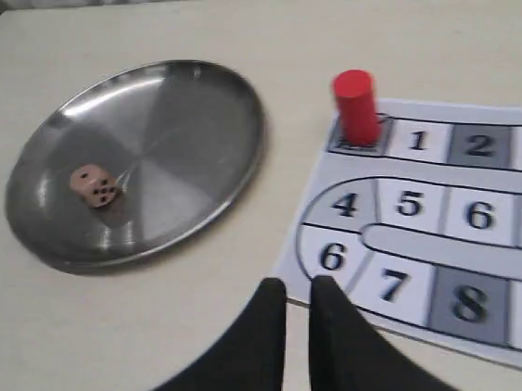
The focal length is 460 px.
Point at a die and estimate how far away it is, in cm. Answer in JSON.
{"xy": [91, 181], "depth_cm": 40.4}
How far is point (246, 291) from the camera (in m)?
0.338
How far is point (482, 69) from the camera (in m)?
0.425
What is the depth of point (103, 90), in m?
0.517
